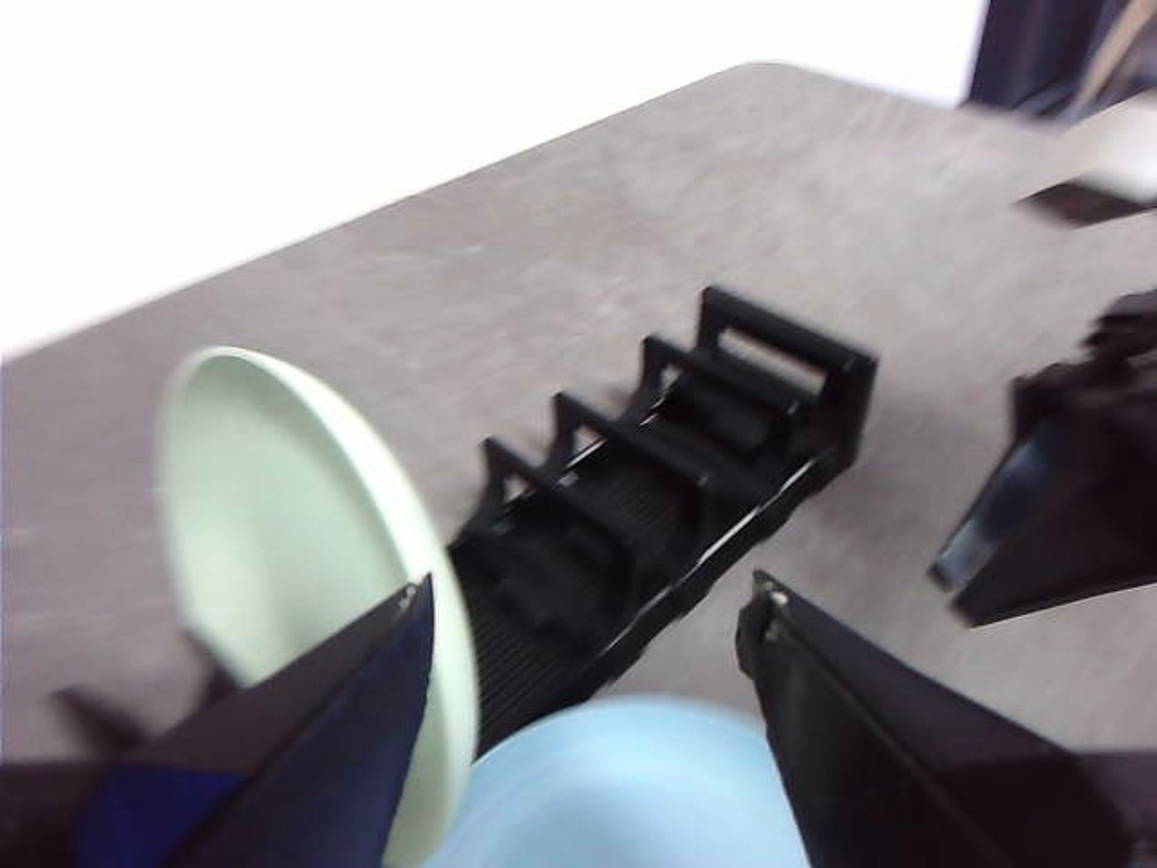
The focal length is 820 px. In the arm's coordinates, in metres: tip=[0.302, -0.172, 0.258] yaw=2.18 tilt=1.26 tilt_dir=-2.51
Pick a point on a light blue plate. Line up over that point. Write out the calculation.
Light blue plate: pixel (622, 794)
Spot straight below the gripper: below the image
Error right in the image ~ -0.006 m
Error up in the image ~ 0.099 m
Image right, in the arm's axes = (cos(yaw), sin(yaw)) = (cos(2.18), sin(2.18)) = (-0.572, 0.820)
Image up, in the arm's axes = (-sin(yaw), cos(yaw)) = (-0.820, -0.572)
Move = error right * image right + error up * image up = -0.006 * (-0.572, 0.820) + 0.099 * (-0.820, -0.572) = (-0.078, -0.062) m
Goal = tip + move = (0.302, -0.172) + (-0.078, -0.062) = (0.224, -0.234) m
Distance to move = sqrt((-0.078)**2 + (-0.062)**2) = 0.100 m
Lined up already (within 0.02 m)? 0.100 >= 0.02, so no
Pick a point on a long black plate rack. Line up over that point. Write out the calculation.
Long black plate rack: pixel (724, 434)
Spot straight below the gripper: below the image
Error right in the image ~ 0.062 m
Error up in the image ~ 0.287 m
Image right, in the arm's axes = (cos(yaw), sin(yaw)) = (cos(2.18), sin(2.18)) = (-0.572, 0.820)
Image up, in the arm's axes = (-sin(yaw), cos(yaw)) = (-0.820, -0.572)
Move = error right * image right + error up * image up = 0.062 * (-0.572, 0.820) + 0.287 * (-0.820, -0.572) = (-0.271, -0.113) m
Goal = tip + move = (0.302, -0.172) + (-0.271, -0.113) = (0.031, -0.285) m
Distance to move = sqrt((-0.271)**2 + (-0.113)**2) = 0.294 m
Lined up already (within 0.02 m)? 0.294 >= 0.02, so no
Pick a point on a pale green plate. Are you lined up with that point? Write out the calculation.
Pale green plate: pixel (273, 527)
Spot straight below the gripper: below the image
Error right in the image ~ -0.146 m
Error up in the image ~ 0.164 m
Image right, in the arm's axes = (cos(yaw), sin(yaw)) = (cos(2.18), sin(2.18)) = (-0.572, 0.820)
Image up, in the arm's axes = (-sin(yaw), cos(yaw)) = (-0.820, -0.572)
Move = error right * image right + error up * image up = -0.146 * (-0.572, 0.820) + 0.164 * (-0.820, -0.572) = (-0.051, -0.214) m
Goal = tip + move = (0.302, -0.172) + (-0.051, -0.214) = (0.251, -0.386) m
Distance to move = sqrt((-0.051)**2 + (-0.214)**2) = 0.220 m
Lined up (within 0.02 m)? 0.220 >= 0.02, so no
